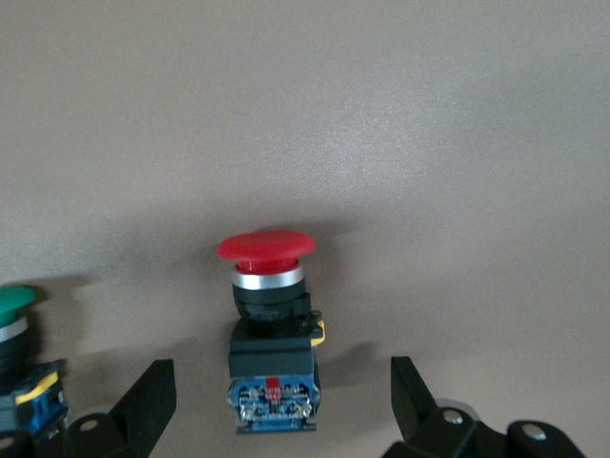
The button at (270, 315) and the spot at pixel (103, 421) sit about 6.5 cm from each other.
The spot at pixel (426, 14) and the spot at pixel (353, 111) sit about 5.3 cm from each other.
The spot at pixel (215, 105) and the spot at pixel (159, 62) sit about 3.1 cm from each other.
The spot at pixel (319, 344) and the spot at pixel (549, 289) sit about 11.2 cm from each other.
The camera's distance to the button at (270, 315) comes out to 14.8 cm.
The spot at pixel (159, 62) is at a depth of 16.2 cm.
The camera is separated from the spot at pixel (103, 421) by 10.5 cm.
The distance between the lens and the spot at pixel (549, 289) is 17.3 cm.
